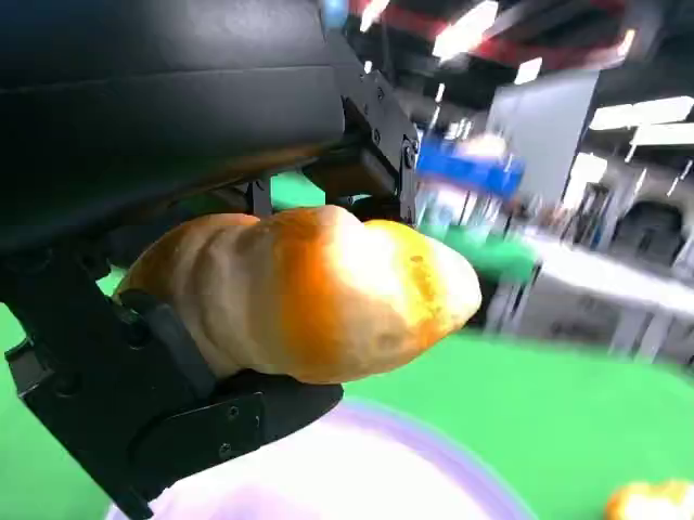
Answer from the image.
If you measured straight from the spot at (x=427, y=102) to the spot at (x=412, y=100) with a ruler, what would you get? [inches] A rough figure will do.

6 in

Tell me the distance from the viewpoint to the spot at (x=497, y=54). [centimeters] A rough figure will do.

438 cm

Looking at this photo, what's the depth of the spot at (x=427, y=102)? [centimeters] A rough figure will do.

452 cm

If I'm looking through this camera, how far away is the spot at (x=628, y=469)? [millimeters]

341 mm

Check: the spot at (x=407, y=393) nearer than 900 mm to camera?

yes

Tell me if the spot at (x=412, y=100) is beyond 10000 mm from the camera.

no

